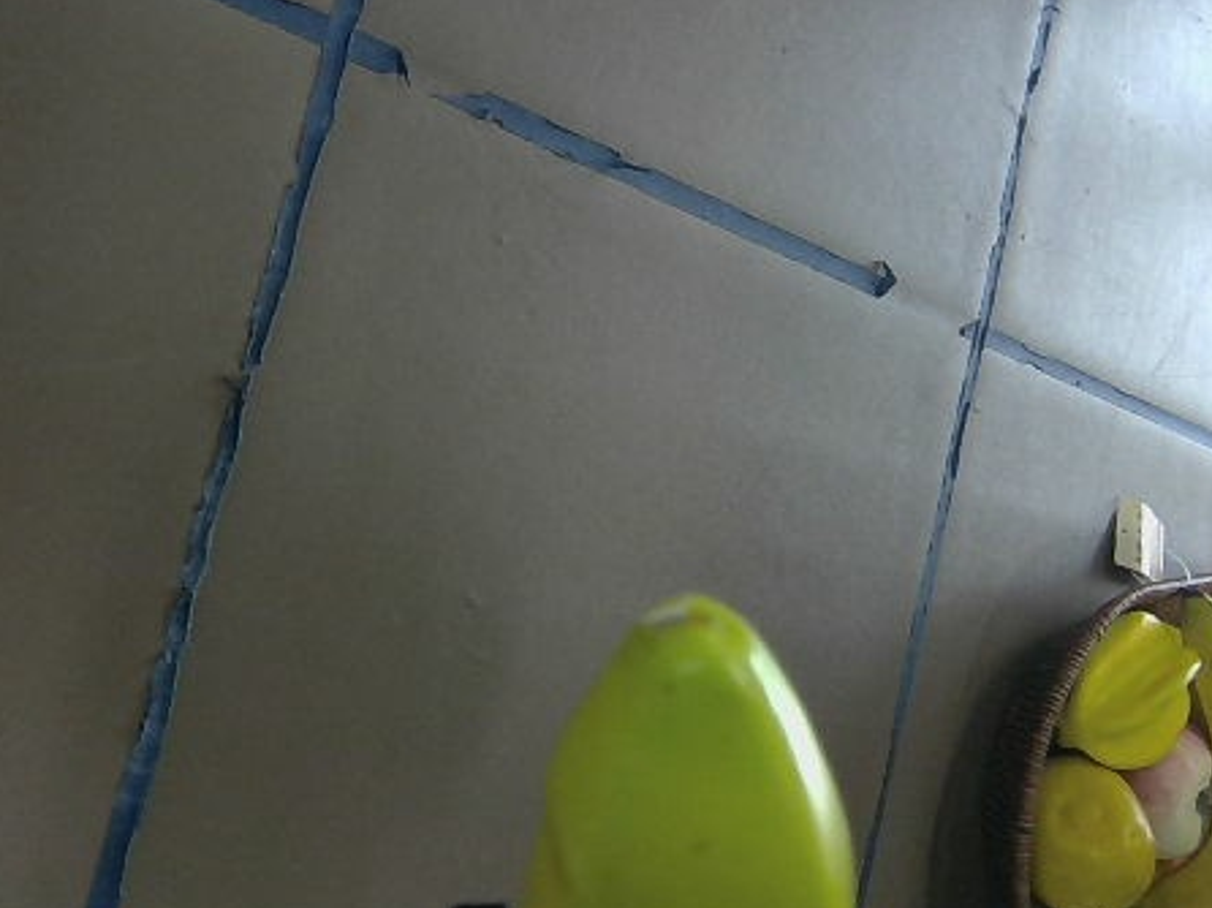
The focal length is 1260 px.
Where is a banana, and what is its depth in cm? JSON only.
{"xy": [694, 830], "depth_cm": 12.5}
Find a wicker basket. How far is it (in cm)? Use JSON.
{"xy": [1025, 735], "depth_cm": 64.5}
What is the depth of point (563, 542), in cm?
46.3
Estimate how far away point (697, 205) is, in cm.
49.4
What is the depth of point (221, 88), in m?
0.360
